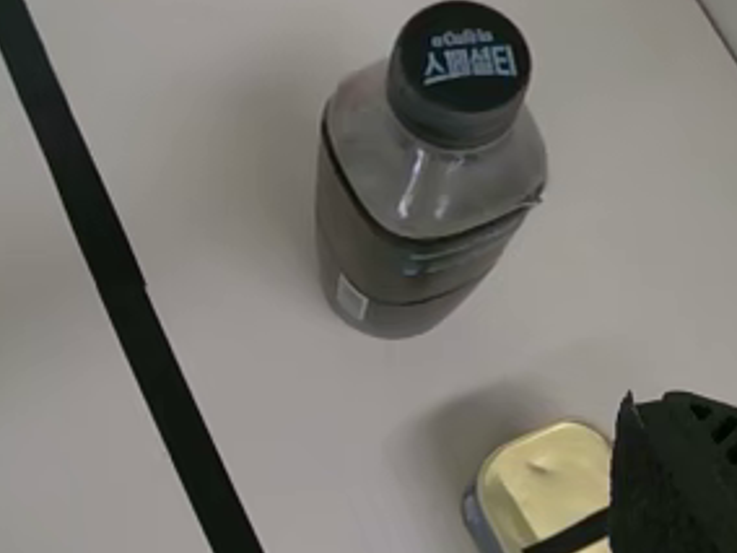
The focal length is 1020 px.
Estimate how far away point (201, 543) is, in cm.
40.4
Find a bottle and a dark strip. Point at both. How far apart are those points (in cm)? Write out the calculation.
Bottle: at (432, 151), depth ≈ 30.1 cm
Dark strip: at (97, 229), depth ≈ 43.9 cm
Offset in the image plane ≈ 13.2 cm
Depth offset = 43.9 - 30.1 = 13.8 cm
Total distance = sqrt(offset in the image plane^2 + depth offset^2) = sqrt(13.2^2 + 13.8^2) = 19.1 cm
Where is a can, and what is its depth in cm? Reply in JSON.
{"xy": [535, 504], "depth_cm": 37.3}
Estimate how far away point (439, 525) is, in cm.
41.4
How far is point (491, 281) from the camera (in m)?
0.447
